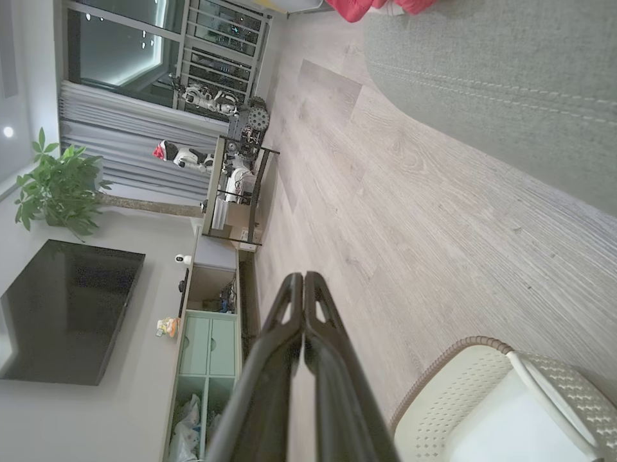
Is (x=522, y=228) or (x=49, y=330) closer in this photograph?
(x=522, y=228)

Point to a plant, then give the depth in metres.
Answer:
[58, 188], 3.150 metres

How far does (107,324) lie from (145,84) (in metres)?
2.99

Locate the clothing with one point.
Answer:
[352,8]

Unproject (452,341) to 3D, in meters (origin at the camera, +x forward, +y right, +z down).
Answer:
(0.638, 0.283, 0.218)

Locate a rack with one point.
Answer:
(234, 167)

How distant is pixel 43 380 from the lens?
5.773ft

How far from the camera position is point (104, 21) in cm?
345.4

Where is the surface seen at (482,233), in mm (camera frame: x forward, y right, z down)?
(615, 328, 6)

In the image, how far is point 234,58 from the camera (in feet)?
12.21

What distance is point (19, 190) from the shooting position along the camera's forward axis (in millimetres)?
3233

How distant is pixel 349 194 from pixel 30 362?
6.830ft

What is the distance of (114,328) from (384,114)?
2.13 m

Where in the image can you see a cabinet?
(212, 347)

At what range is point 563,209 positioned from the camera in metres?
0.48

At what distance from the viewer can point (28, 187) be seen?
3112mm

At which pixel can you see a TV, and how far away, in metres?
(52, 314), 2.097 metres

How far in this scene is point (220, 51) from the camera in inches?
144.20

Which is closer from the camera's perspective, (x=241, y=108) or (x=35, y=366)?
(x=35, y=366)

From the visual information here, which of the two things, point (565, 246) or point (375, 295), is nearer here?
point (565, 246)

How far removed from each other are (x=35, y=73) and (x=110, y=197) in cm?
169.1

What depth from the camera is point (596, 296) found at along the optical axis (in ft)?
1.39
